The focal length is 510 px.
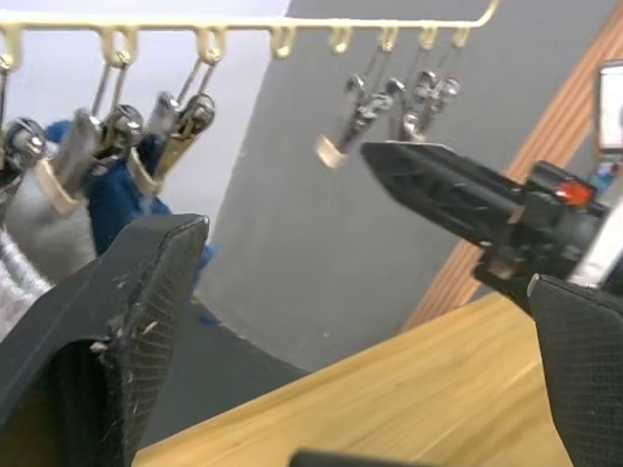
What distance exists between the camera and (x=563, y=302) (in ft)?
0.310

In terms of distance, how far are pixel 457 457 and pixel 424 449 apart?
27 mm

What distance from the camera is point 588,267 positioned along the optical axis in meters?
0.201

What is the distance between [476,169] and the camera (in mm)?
220

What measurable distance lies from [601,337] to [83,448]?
7.9 centimetres

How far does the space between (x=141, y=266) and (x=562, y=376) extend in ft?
0.250

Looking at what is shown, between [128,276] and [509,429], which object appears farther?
[509,429]

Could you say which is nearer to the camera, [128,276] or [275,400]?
[128,276]

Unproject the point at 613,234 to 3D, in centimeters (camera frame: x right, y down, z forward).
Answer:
(12.0, 0.1, 19.7)

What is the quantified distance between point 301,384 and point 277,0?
83.1 centimetres

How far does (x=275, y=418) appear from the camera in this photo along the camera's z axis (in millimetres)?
404

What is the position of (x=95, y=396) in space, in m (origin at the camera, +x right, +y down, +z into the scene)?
(-0.028, 0.021, 0.067)

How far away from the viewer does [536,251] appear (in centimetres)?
21.2

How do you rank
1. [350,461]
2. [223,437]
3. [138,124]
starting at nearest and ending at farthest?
[350,461]
[138,124]
[223,437]

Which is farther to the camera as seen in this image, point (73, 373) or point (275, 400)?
point (275, 400)

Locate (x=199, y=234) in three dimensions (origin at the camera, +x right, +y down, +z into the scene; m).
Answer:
(-0.022, 0.000, 0.101)

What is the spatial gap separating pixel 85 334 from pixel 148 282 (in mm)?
12

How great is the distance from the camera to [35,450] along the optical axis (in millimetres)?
63

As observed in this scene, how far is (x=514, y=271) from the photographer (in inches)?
8.59

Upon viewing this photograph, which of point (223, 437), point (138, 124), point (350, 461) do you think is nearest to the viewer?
point (350, 461)

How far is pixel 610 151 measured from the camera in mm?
193

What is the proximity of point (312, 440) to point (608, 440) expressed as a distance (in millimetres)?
343

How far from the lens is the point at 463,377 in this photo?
0.476 m
